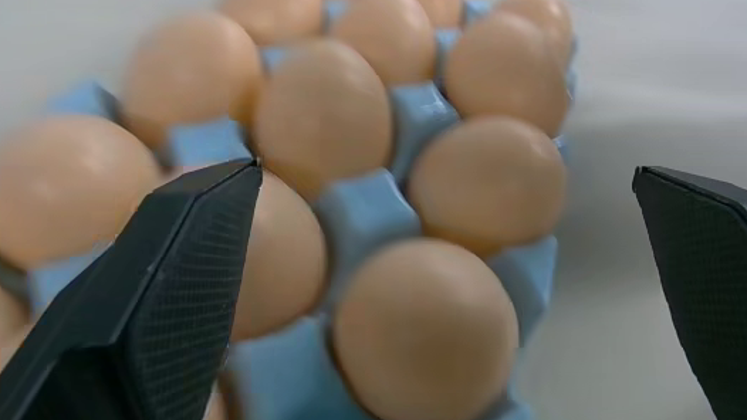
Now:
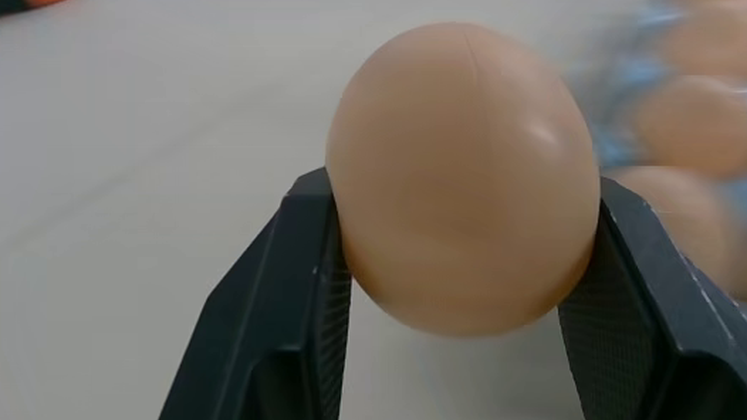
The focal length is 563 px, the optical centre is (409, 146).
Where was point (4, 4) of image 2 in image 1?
out of view
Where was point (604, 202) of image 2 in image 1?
on the gripper
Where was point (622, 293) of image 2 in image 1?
on the gripper
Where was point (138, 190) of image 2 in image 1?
out of view
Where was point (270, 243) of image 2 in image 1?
on the gripper
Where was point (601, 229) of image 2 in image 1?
on the gripper
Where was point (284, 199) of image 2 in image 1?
on the gripper
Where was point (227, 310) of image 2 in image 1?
on the gripper
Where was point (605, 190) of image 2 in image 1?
on the gripper
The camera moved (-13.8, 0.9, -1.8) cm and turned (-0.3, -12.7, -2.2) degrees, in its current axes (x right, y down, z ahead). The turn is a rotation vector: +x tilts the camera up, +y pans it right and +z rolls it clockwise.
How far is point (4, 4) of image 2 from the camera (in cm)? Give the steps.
Same point in image 1: out of view, so can't triangulate
Depth ~ 28.4 cm
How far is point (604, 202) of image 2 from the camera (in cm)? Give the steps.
Same point in image 1: it moves with the camera, so can't triangulate
Depth ~ 7.8 cm
